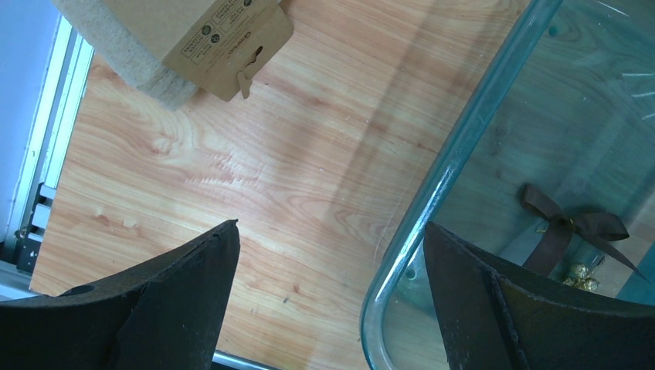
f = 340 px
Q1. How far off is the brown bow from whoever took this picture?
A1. Estimated at 290 millimeters.

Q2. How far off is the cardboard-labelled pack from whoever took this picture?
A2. Estimated at 196 millimeters.

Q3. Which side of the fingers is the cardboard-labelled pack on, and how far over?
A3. Roughly 69 millimeters left.

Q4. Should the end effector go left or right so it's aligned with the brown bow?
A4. It's right for the brown bow.

